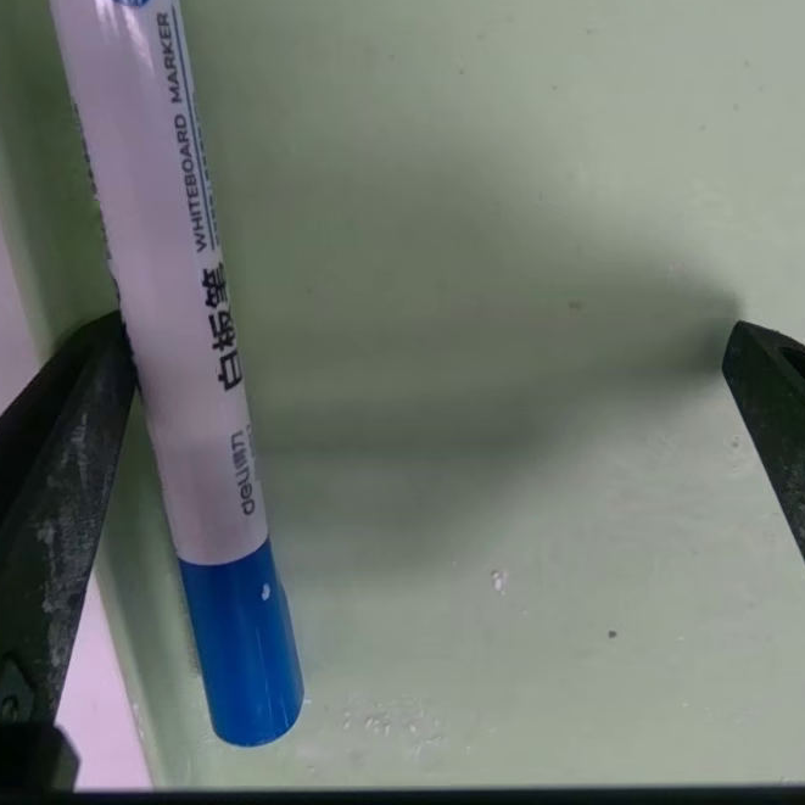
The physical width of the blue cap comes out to 1.7 cm.
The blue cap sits 12.9 cm from the camera.
